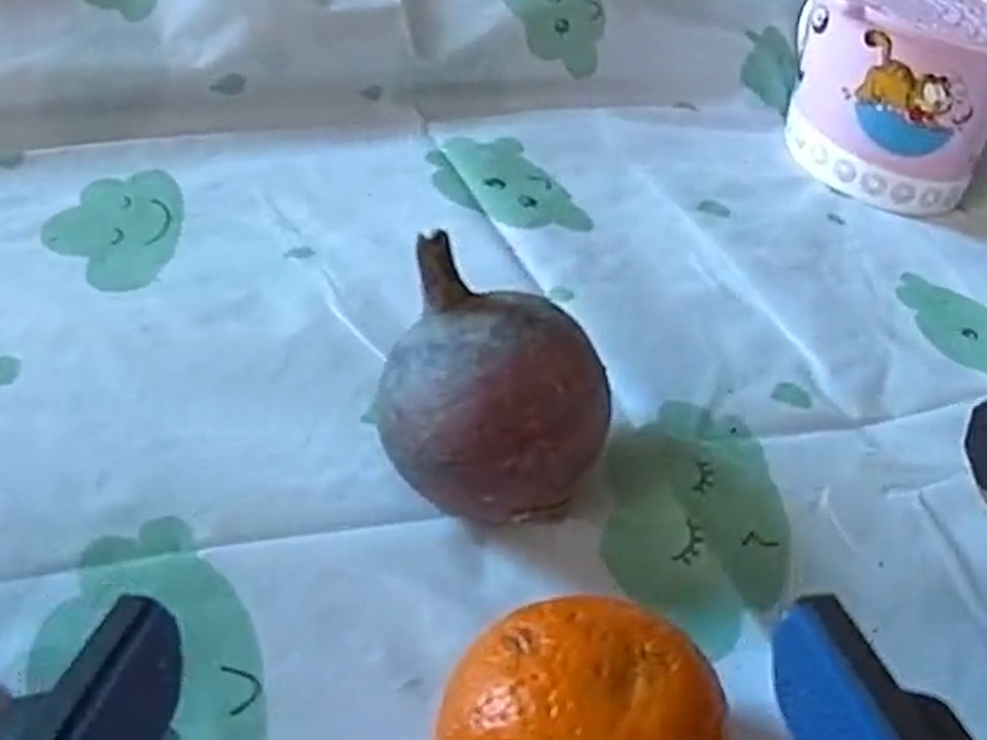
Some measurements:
Width-wise, the brownish fruit near (496, 403) comes in at 4.5 centimeters.
The camera sees the orange near (585, 711) at a depth of 12.0 centimeters.
The camera sees the stem near (439, 278) at a depth of 17.1 centimeters.
